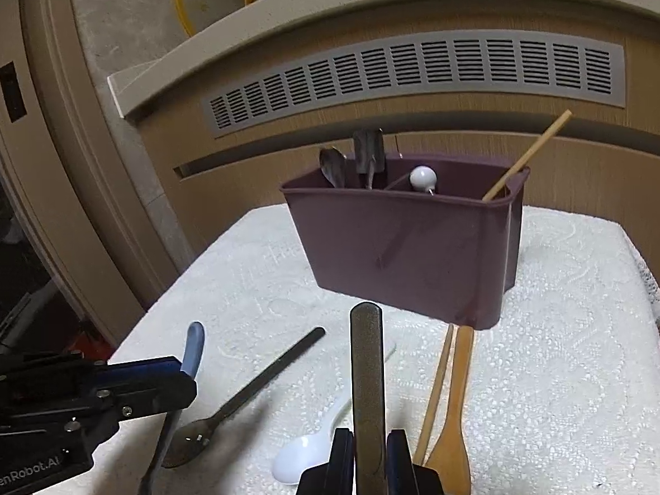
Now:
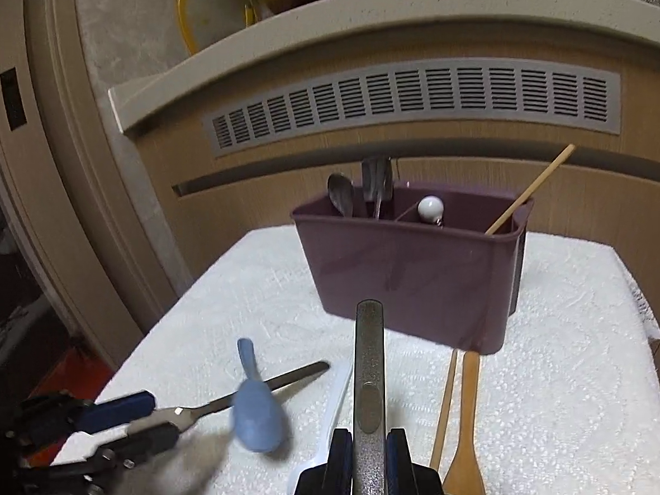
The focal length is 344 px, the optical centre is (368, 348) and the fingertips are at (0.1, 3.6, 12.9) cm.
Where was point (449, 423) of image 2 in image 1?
[439, 401]
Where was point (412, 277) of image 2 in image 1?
[404, 249]
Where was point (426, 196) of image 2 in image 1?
[418, 166]
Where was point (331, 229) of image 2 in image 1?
[322, 200]
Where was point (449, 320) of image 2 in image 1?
[442, 294]
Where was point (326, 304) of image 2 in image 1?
[319, 279]
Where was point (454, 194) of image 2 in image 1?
[447, 163]
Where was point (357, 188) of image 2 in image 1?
[350, 160]
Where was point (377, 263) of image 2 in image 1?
[369, 235]
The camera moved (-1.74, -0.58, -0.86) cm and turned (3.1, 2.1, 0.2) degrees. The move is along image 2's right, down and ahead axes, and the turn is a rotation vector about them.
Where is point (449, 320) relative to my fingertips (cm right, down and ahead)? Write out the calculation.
Same point in image 1: (442, 294)
Lens distortion: small
Corrected for the turn = (442, 294) rotated by (-3.1, -2.1, -0.2) degrees = (428, 313)
Disparity in x = 428 - 449 = -21 px
Pixels from centre = 428 - 368 = 60 px
Depth = (focal length * move right - pixels from centre * move ahead) / disparity = (344 * (-1.74) - 60 * (-0.86)) / (-21) = (-598.56 - (-51.6)) / (-21) = -546.96 / (-21) = 26.0 cm
Right of the camera ~ 6.3 cm
Down from the camera ~ -2.2 cm
Offset = (right, down, depth) - fingertips = (6.3, -2.2, 26.0) - (0.1, 3.6, 12.9) = (6.2, -5.8, 13.1) cm
Would the fingertips close on that exact spot? no
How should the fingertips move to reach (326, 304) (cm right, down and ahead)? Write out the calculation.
Same point in image 1: (319, 279)
Lens distortion: small
Corrected for the turn = (319, 279) rotated by (-3.1, -2.1, -0.2) degrees = (306, 298)
Disparity in x = 306 - 326 = -20 px
Pixels from centre = 306 - 368 = -62 px
Depth = (focal length * move right - pixels from centre * move ahead) / disparity = (344 * (-1.74) - (-62) * (-0.86)) / (-20) = (-598.56 - 53.32) / (-20) = -651.88 / (-20) = 32.6 cm
Right of the camera = (x - centre x) * depth / focal length = (326 - 368) * 32.6 / 344 = -4.0 cm
Down from the camera = (y - centre y) * depth / focal length = (304 - 348) * 32.6 / 344 = -4.2 cm
Offset = (right, down, depth) - fingertips = (-4.0, -4.2, 32.6) - (0.1, 3.6, 12.9) = (-4.1, -7.8, 19.7) cm
Would the fingertips close on that exact spot? no
